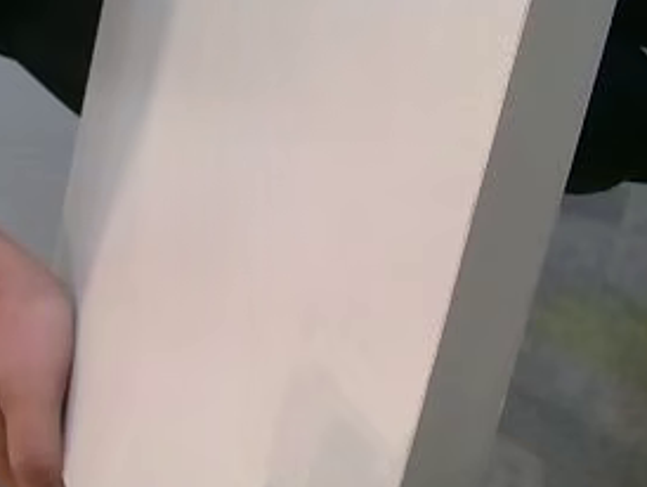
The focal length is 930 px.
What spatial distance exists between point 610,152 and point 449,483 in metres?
0.72

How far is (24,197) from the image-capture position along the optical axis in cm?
132.8

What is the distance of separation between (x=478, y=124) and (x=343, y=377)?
54 millimetres

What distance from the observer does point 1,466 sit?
1.293 ft

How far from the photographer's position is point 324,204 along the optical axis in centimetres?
19.2

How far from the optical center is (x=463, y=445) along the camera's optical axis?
0.490ft

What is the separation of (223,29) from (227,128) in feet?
0.12

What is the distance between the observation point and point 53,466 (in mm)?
384

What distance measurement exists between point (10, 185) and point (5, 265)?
956 mm

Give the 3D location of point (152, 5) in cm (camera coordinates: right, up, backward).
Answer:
(-6.9, 9.5, -37.6)

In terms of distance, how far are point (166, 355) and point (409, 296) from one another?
0.14 meters

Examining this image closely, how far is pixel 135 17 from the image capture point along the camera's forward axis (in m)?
0.40

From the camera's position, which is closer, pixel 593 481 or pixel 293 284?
pixel 293 284

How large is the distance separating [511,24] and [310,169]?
6.9cm

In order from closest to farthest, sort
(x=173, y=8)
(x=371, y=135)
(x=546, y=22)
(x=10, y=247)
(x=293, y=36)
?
(x=546, y=22) < (x=371, y=135) < (x=293, y=36) < (x=173, y=8) < (x=10, y=247)

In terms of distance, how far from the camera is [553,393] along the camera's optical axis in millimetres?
1280

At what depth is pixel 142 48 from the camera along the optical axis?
377 millimetres

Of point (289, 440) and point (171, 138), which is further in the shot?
point (171, 138)

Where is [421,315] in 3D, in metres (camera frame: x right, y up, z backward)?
(0.016, -0.012, -0.151)

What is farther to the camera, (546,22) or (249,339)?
(249,339)

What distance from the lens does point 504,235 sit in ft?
0.48

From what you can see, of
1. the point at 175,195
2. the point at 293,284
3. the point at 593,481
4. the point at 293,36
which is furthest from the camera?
the point at 593,481

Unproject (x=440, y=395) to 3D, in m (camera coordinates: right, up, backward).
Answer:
(0.018, -0.024, -0.147)
